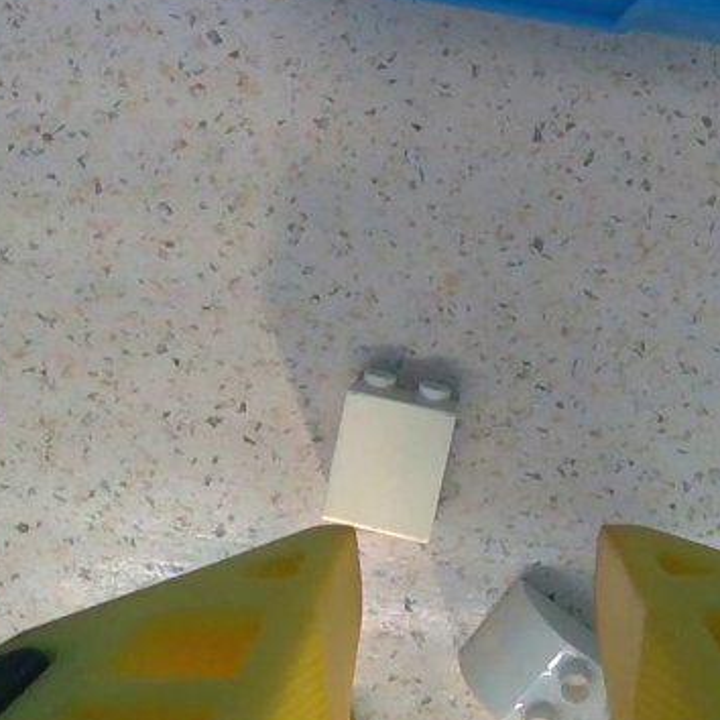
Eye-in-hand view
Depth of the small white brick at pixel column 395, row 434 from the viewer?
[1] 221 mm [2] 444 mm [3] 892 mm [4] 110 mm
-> [1]
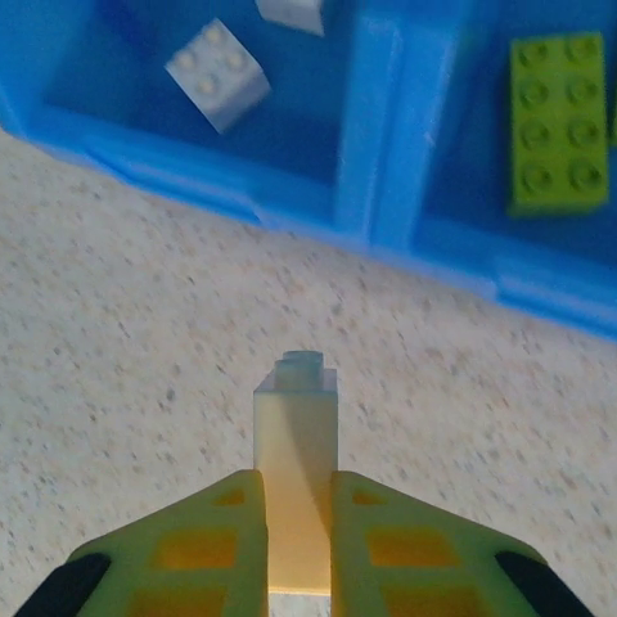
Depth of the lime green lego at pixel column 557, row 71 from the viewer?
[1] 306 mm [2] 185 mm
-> [2]
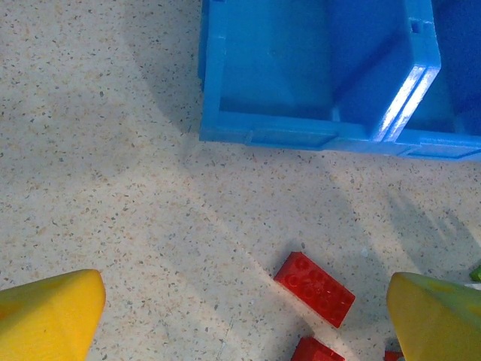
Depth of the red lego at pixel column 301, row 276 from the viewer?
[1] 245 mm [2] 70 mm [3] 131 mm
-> [1]
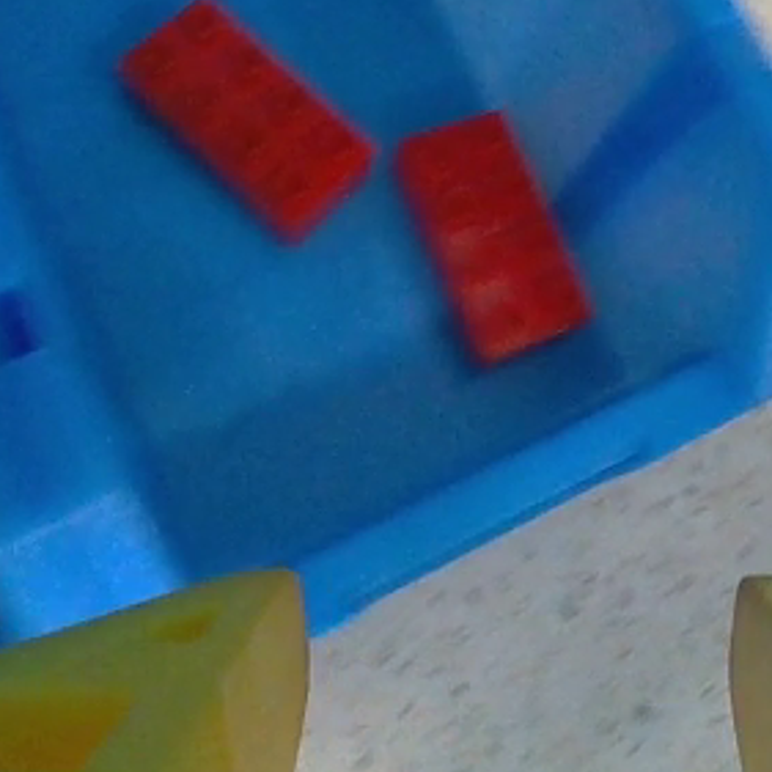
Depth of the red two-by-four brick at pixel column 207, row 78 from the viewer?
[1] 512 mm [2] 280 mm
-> [2]
